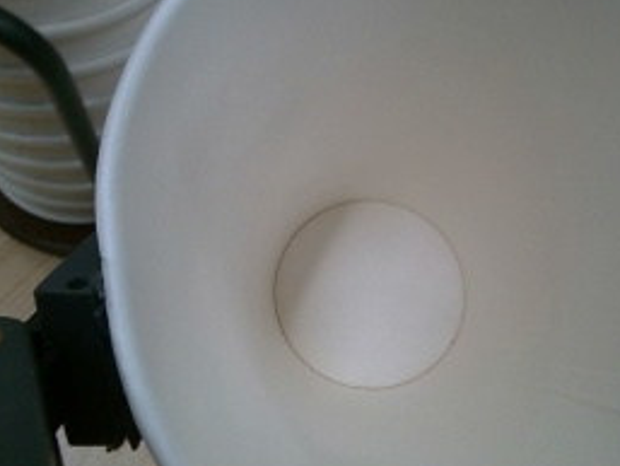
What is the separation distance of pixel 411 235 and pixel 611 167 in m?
0.073

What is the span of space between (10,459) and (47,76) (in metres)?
0.088

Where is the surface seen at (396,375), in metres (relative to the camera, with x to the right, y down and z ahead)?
(0.023, 0.038, 0.141)

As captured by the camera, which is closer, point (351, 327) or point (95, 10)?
point (95, 10)

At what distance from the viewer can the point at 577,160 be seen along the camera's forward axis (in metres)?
0.086

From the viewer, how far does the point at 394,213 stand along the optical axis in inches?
5.99

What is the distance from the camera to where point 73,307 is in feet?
0.227

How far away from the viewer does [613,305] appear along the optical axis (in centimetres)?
8.1

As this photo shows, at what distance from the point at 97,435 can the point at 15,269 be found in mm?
155

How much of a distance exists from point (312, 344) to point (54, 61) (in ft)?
0.308

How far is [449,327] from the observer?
0.142m

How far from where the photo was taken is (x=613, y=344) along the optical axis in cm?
8.0

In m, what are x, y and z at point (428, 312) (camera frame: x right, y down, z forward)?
(0.033, 0.022, 0.145)

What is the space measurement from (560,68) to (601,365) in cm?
4.8

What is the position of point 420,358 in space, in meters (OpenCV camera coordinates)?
(0.030, 0.034, 0.141)

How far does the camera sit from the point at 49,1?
11.0 centimetres

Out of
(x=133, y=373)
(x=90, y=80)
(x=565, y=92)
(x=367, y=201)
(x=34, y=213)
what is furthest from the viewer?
(x=34, y=213)

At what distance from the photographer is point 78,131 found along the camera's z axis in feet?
0.441

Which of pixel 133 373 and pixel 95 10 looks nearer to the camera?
pixel 133 373

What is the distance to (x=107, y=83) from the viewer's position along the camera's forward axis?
138mm

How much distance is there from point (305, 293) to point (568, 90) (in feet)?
0.303

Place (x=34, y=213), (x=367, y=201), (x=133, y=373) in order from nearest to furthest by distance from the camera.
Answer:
(x=133, y=373) → (x=367, y=201) → (x=34, y=213)

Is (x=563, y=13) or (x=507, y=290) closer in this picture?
(x=563, y=13)
